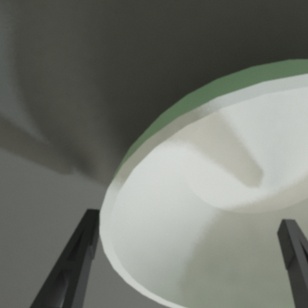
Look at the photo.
the bowl at (272, 171) behind pixel (297, 11) (depth): 3.5 cm
depth at pixel (67, 82): 11.4 cm
distance from camera to pixel (184, 84): 11.4 cm
pixel (110, 142) camera range: 13.0 cm
